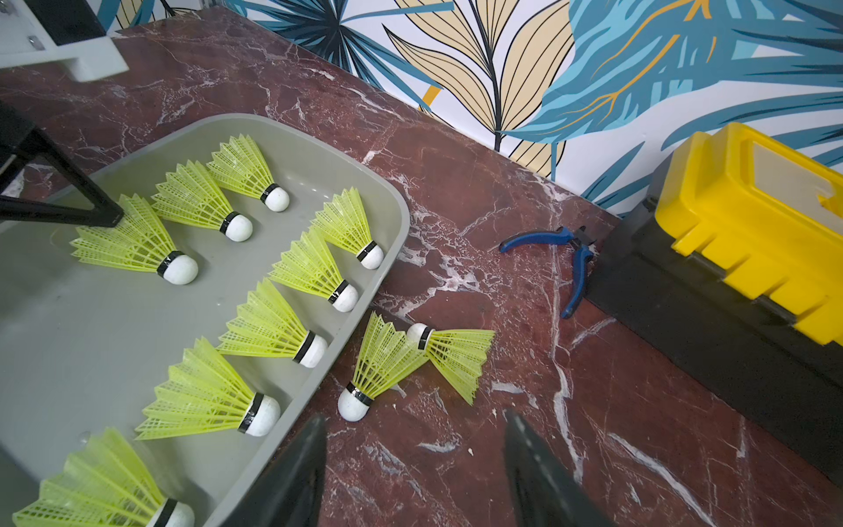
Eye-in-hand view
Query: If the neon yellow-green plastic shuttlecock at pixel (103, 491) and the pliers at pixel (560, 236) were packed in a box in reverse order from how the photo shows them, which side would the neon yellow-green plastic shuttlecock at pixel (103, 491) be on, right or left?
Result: right
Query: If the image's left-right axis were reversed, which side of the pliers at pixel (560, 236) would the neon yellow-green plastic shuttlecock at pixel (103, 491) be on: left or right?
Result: right
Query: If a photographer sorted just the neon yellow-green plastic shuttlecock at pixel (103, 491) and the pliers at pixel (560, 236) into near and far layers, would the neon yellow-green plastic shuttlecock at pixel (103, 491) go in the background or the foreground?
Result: the foreground
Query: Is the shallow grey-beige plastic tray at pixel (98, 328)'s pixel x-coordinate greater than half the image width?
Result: no
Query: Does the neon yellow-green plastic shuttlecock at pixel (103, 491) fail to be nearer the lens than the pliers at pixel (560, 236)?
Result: no
